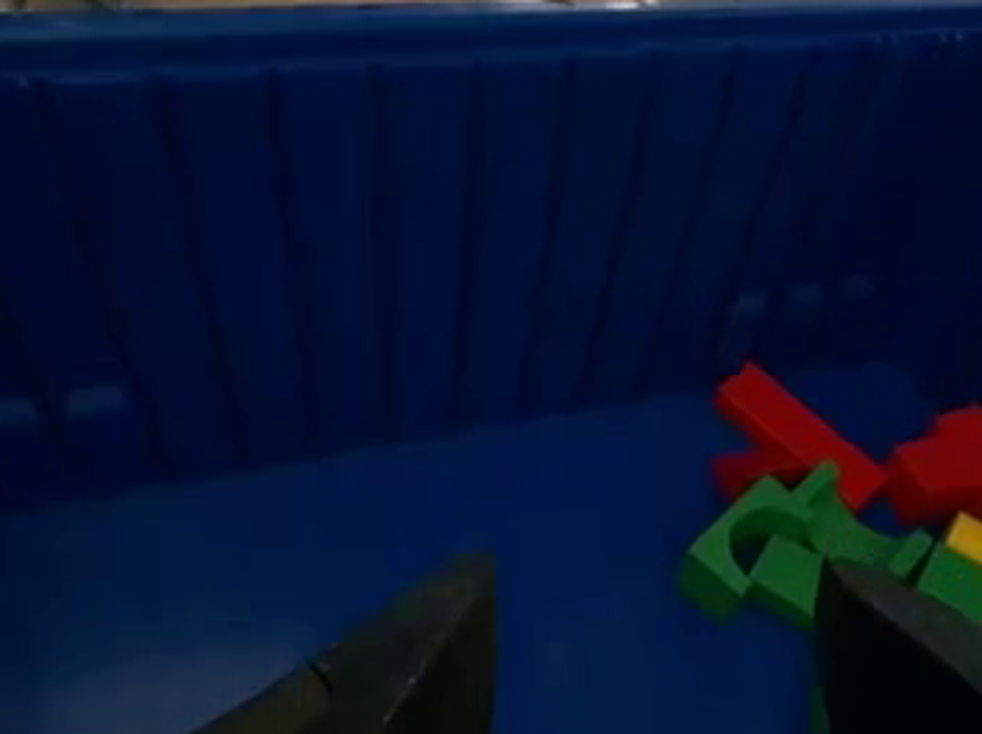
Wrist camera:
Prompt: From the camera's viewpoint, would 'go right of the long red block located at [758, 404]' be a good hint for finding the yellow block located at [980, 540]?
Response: yes

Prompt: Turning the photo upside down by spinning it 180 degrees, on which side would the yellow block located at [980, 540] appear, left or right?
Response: left

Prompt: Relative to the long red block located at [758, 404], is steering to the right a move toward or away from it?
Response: toward

